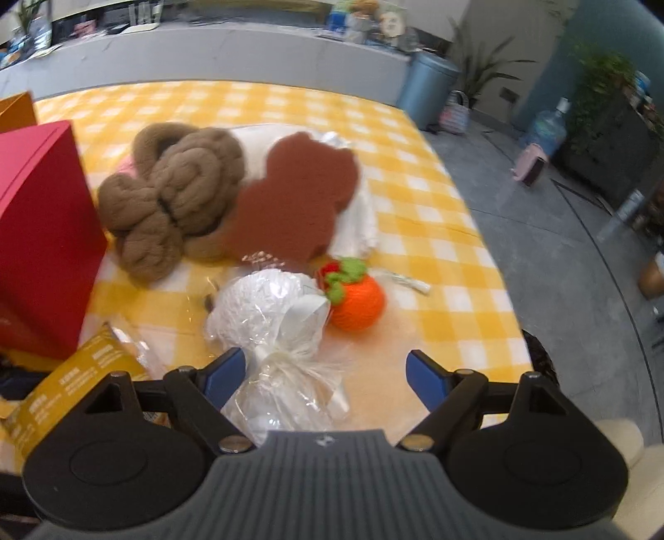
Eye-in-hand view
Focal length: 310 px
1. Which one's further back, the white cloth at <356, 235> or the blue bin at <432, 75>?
The blue bin
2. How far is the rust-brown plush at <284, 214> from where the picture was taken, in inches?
About 8.5 in
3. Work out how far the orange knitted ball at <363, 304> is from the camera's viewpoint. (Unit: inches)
About 7.9 in
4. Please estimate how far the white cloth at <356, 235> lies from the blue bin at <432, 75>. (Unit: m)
About 1.446 m
